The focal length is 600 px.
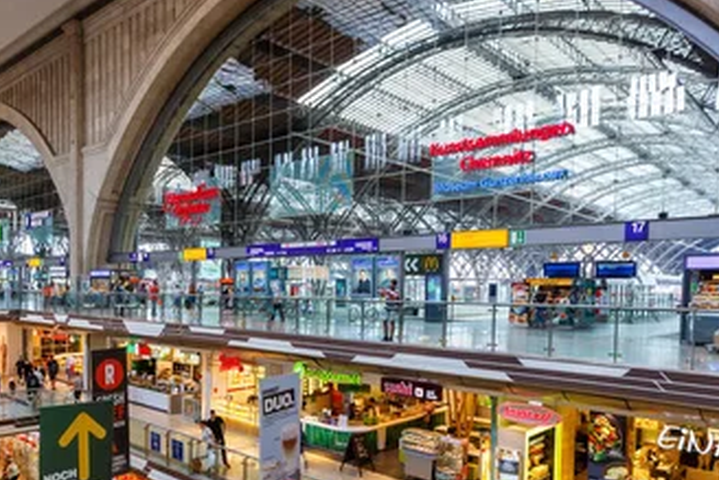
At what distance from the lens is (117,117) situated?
76.5 feet

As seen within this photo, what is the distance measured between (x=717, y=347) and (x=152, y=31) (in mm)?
20543

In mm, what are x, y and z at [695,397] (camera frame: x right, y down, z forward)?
(4075, 1998, 7944)

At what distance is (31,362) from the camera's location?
24024 millimetres

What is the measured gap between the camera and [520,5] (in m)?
16.5

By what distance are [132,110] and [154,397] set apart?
1089 centimetres

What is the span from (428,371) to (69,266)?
854 inches

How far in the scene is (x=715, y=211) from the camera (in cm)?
1326

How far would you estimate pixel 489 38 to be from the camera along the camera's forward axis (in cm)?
1709

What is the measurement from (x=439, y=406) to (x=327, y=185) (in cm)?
793

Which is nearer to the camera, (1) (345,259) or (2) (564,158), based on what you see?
(2) (564,158)

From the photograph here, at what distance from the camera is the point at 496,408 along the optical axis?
41.2ft

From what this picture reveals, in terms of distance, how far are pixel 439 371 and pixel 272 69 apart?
1461 cm

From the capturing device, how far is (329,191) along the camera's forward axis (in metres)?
20.1

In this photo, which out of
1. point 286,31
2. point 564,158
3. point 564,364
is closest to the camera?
point 564,364

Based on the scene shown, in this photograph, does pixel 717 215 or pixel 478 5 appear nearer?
pixel 717 215

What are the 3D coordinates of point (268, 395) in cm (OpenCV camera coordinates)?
(-126, 213, 795)

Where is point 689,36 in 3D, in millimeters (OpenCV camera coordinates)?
(6307, -3862, 13586)

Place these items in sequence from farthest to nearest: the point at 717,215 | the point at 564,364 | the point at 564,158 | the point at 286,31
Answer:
1. the point at 286,31
2. the point at 564,158
3. the point at 717,215
4. the point at 564,364

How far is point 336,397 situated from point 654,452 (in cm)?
759

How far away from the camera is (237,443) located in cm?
1525

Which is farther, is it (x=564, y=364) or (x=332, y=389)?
(x=332, y=389)

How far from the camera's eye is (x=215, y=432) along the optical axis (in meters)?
13.6
